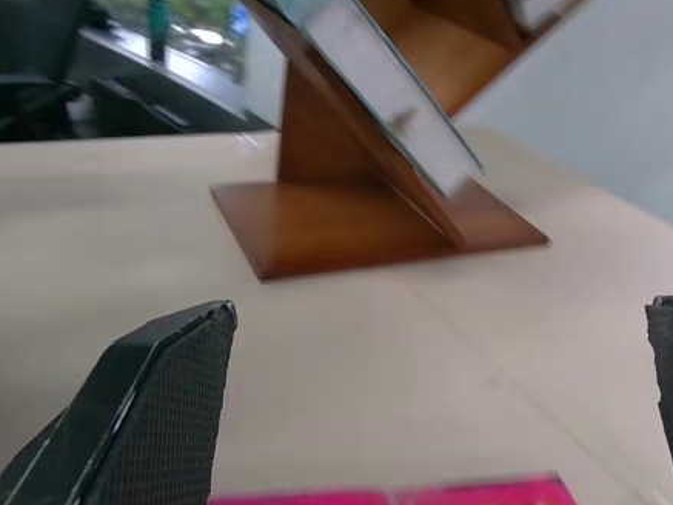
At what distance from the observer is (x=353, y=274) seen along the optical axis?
0.470 metres

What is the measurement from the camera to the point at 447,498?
268mm

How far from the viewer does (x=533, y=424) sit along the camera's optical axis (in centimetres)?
34.7

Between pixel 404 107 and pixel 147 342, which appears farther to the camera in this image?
pixel 404 107

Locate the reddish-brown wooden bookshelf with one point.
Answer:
[362,224]

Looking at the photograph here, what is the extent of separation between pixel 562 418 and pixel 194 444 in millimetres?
321

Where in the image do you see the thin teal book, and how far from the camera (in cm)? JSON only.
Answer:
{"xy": [362, 53], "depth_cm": 32.9}

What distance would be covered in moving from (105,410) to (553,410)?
341 mm

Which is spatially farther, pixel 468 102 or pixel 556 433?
pixel 468 102

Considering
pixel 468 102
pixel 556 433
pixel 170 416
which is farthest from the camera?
pixel 468 102

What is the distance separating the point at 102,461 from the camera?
6.2 cm

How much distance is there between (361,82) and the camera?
13.30 inches

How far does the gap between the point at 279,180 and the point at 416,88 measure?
262 mm

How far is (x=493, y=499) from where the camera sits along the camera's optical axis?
0.270m

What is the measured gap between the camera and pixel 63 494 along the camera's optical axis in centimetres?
5.9

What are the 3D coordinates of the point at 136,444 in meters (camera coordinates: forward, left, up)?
(0.067, 0.022, -0.021)

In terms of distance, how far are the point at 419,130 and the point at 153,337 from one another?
30.3cm

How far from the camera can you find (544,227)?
59.0 cm

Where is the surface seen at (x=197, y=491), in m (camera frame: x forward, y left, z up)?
(0.084, 0.019, -0.033)
